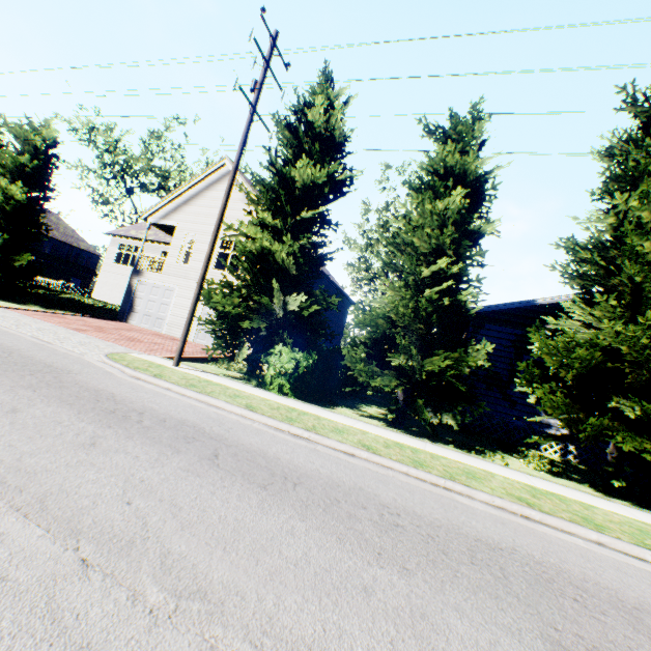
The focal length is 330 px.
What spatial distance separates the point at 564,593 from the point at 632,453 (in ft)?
25.7

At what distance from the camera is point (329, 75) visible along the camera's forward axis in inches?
510

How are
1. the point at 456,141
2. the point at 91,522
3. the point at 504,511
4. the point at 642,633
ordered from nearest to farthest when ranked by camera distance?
the point at 91,522
the point at 642,633
the point at 504,511
the point at 456,141

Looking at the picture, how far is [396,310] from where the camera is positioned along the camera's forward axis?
375 inches

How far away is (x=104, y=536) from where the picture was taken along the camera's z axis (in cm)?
227

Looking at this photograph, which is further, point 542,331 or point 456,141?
point 456,141

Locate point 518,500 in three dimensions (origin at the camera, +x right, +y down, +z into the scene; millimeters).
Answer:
(3138, 2831, 5373)

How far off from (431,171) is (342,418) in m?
8.45

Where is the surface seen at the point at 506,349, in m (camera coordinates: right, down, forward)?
(7.09, 0.95, 12.95)

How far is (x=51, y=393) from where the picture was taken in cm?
501

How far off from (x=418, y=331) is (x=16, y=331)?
462 inches

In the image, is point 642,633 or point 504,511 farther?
point 504,511

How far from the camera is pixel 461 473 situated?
20.3ft

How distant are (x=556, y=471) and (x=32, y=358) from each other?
13.7 m

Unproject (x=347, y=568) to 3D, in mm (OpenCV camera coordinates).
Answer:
(175, 1899, 2600)

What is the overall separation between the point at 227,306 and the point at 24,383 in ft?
18.0

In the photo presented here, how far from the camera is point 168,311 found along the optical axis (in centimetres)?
2012

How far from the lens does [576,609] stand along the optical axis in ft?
9.38

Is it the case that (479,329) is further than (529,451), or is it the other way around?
(479,329)

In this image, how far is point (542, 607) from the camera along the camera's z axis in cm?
274

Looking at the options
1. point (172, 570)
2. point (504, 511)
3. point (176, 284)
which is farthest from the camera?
point (176, 284)

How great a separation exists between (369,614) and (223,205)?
1106 cm

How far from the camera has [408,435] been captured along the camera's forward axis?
8770 millimetres
